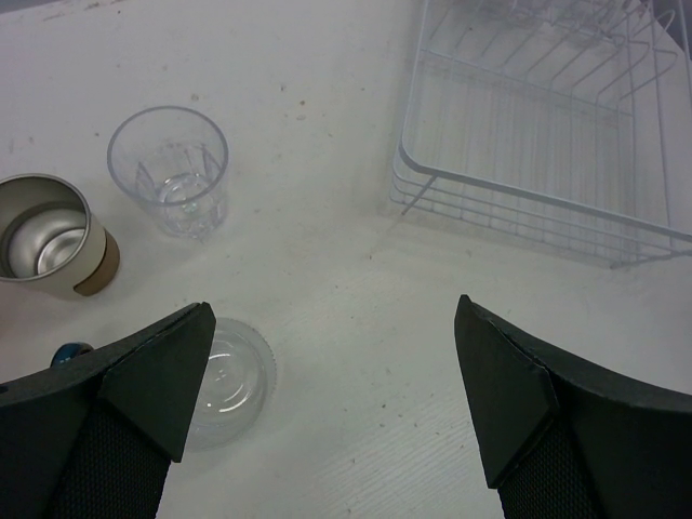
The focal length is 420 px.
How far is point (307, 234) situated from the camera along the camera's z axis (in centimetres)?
39.9

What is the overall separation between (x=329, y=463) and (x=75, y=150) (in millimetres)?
360

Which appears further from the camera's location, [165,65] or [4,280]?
[165,65]

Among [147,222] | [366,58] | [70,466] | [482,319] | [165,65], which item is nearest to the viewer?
[70,466]

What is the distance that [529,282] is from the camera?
425 millimetres

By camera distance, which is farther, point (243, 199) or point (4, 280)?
point (243, 199)

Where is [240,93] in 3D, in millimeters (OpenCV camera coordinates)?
(-116, -175, 434)

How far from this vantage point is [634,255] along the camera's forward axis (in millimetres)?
458

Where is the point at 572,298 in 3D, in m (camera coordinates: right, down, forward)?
(0.224, 0.037, 0.428)

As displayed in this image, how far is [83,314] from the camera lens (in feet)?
1.127

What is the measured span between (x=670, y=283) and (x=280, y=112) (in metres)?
0.460

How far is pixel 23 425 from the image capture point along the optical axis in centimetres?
6.4

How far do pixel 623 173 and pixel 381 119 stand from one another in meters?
0.294

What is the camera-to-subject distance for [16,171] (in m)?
0.370

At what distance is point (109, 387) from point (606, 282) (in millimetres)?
477

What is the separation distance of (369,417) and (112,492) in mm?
291

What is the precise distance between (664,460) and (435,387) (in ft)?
1.086

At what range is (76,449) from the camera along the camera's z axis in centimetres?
7.6

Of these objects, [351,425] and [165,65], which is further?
[165,65]

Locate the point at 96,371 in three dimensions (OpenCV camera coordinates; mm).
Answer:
(-51, 22, 83)

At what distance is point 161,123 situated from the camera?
32.2cm

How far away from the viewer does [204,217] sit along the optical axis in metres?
0.343

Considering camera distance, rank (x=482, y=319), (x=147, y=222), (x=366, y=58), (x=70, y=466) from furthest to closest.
(x=366, y=58), (x=147, y=222), (x=482, y=319), (x=70, y=466)
